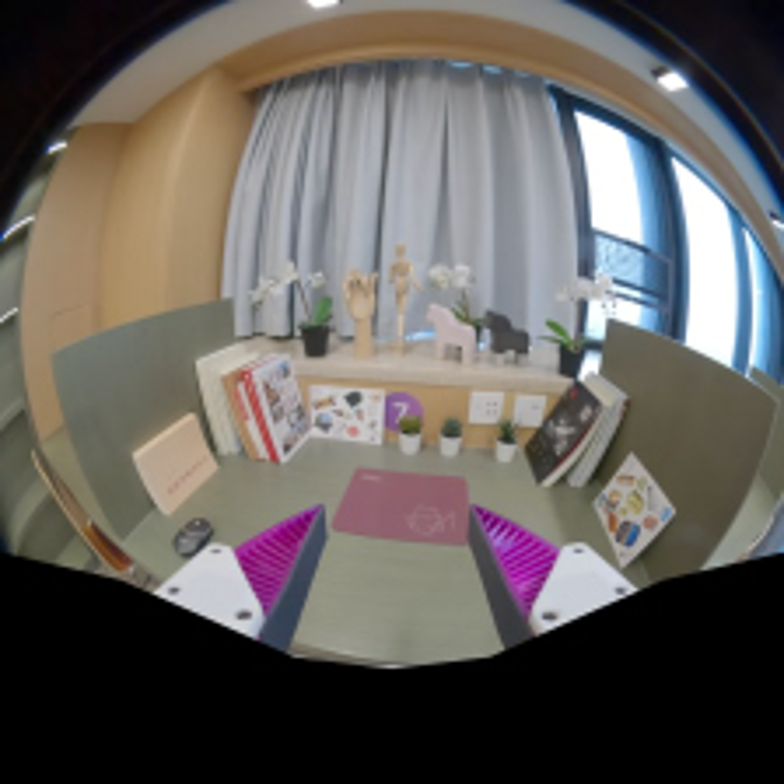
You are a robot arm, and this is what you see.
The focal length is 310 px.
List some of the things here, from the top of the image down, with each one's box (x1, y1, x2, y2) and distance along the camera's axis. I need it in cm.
1. grey curtain: [224, 60, 578, 340]; 89.2 cm
2. wooden mannequin figure: [388, 245, 420, 350]; 86.3 cm
3. white potted orchid: [252, 262, 332, 357]; 83.0 cm
4. white potted orchid: [427, 266, 483, 346]; 83.4 cm
5. wooden hand model: [343, 270, 378, 357]; 79.0 cm
6. white potted orchid: [542, 273, 616, 378]; 72.5 cm
7. white horse figurine: [427, 304, 476, 364]; 80.9 cm
8. black horse figurine: [483, 312, 528, 354]; 79.1 cm
9. book: [196, 343, 259, 455]; 66.0 cm
10. book: [242, 354, 312, 462]; 70.5 cm
11. book: [567, 374, 630, 486]; 54.1 cm
12. book: [525, 382, 602, 486]; 63.7 cm
13. book: [308, 385, 385, 444]; 83.6 cm
14. book: [133, 413, 217, 514]; 55.1 cm
15. small potted plant: [441, 416, 462, 458]; 76.6 cm
16. small potted plant: [399, 416, 424, 455]; 78.4 cm
17. small potted plant: [494, 420, 518, 462]; 72.8 cm
18. maroon desk mat: [332, 469, 469, 546]; 61.0 cm
19. black computer mouse: [175, 518, 214, 556]; 42.4 cm

